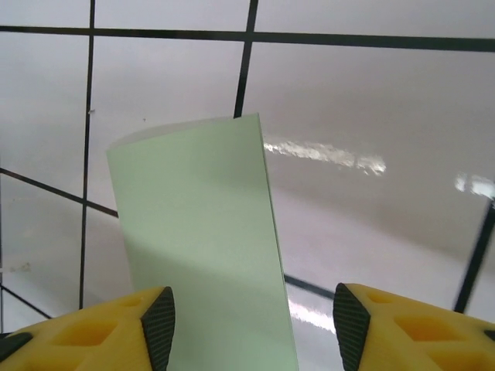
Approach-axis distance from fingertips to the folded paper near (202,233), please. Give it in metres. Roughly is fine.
approx. 0.06 m

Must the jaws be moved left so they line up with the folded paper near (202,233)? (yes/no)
yes

